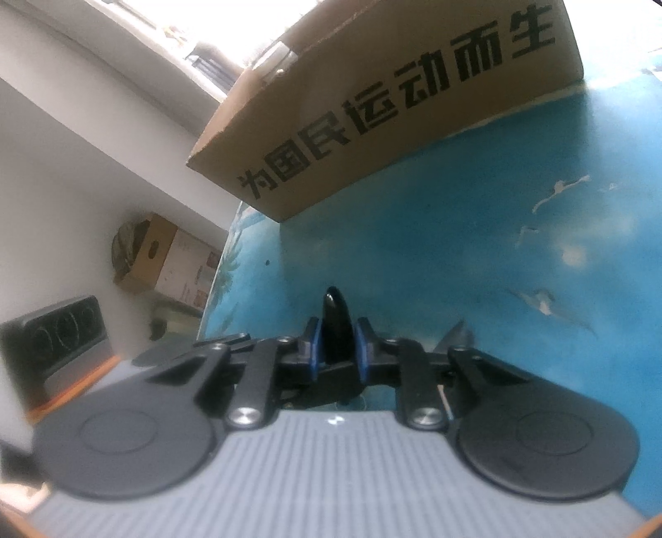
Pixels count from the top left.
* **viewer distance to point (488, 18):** 0.114 m
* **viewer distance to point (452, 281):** 0.162 m
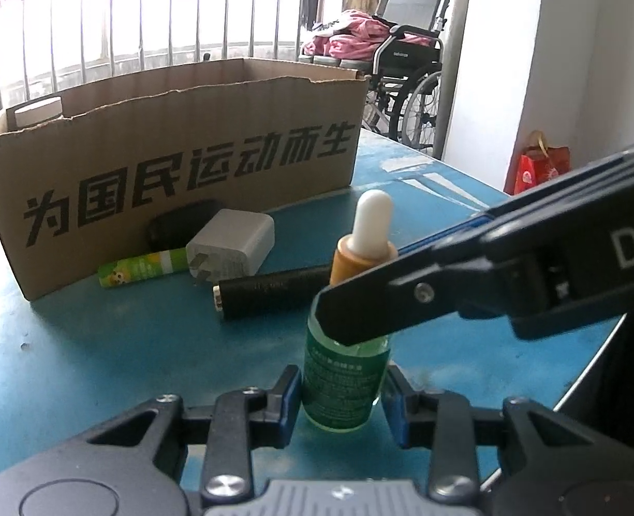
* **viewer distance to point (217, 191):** 0.285 m
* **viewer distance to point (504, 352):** 0.201 m
